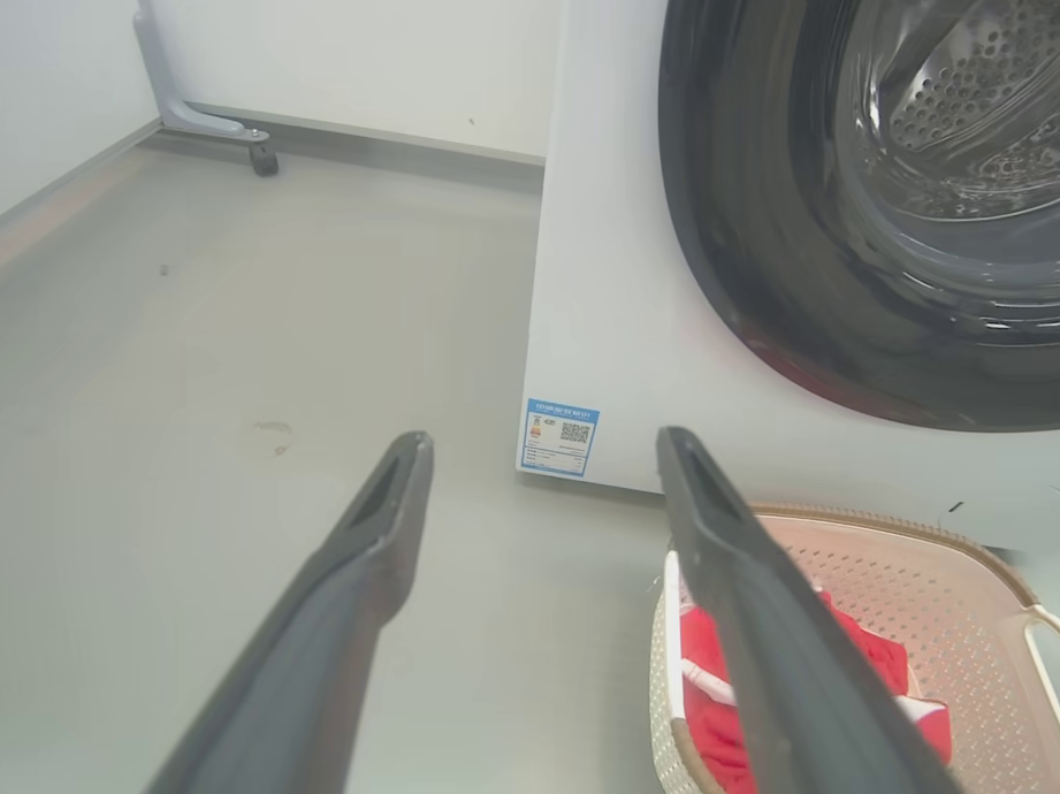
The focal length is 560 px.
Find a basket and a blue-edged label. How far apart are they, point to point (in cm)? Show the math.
Basket: pixel (915, 582), depth ≈ 49.4 cm
Blue-edged label: pixel (557, 424), depth ≈ 53.5 cm
Offset in the image plane ≈ 34.8 cm
Depth offset = 53.5 - 49.4 = 4.1 cm
Total distance = √(offset in the image plane² + depth offset²) = √(34.8² + 4.1²) = 35.0 cm
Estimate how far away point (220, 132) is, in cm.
102.8
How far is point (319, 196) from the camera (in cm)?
99.5
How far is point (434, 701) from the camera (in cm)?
46.2
